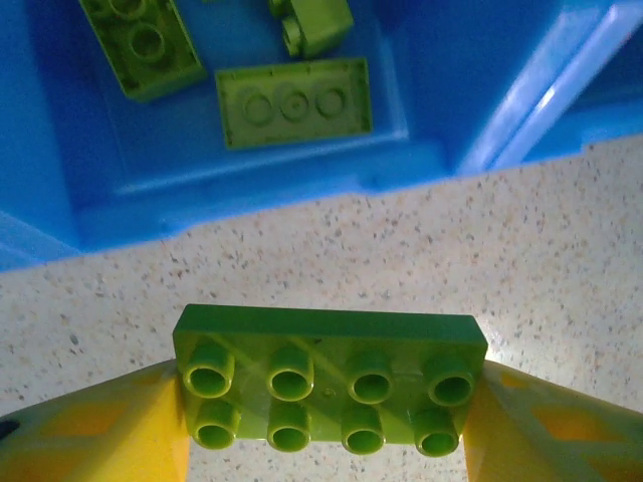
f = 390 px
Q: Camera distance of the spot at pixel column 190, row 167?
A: approximately 0.176 metres
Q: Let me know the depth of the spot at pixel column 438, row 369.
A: approximately 0.077 metres
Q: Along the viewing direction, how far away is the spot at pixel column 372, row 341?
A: approximately 0.077 metres
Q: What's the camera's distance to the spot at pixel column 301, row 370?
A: approximately 0.076 metres
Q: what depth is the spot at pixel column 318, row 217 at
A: approximately 0.193 metres
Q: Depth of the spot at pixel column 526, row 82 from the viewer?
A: approximately 0.096 metres
